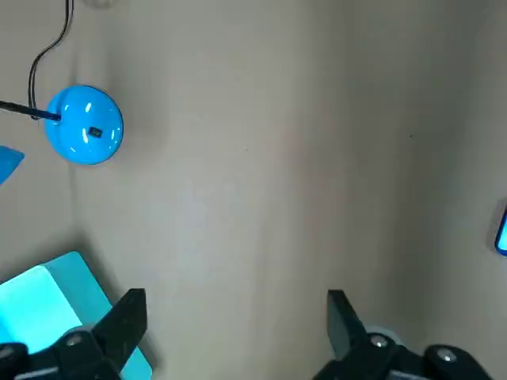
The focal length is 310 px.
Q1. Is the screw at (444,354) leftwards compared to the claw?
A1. No.

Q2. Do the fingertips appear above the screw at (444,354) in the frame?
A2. Yes.

